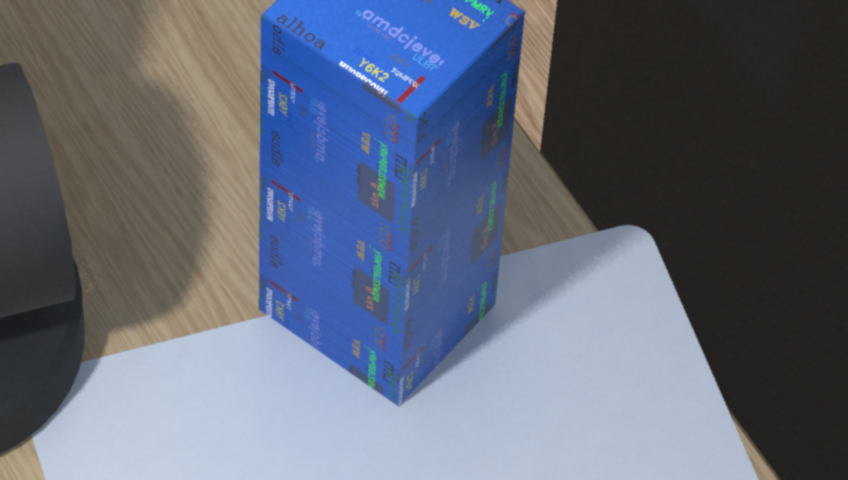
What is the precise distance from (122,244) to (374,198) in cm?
18.9

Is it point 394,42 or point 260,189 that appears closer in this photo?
point 394,42

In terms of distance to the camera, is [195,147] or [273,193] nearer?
[273,193]

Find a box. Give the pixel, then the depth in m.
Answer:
(384,176), 1.468 m

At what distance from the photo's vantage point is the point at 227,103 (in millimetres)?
1681

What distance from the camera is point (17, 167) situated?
148.1 cm

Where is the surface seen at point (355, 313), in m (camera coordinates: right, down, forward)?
(-0.029, 0.031, 1.562)

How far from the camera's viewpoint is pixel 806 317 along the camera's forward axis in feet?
7.088

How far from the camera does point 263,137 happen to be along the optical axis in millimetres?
1512

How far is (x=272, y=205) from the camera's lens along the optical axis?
5.072ft

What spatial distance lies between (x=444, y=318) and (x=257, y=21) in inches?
8.02

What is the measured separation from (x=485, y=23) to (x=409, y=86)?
0.043 m

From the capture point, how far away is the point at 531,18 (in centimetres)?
265.6

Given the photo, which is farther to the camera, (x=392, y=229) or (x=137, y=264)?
(x=137, y=264)

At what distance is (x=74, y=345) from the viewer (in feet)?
5.157

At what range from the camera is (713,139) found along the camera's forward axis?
2174 millimetres

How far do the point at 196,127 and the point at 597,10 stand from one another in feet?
2.023

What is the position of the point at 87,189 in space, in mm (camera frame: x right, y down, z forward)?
(-148, -22, 1652)
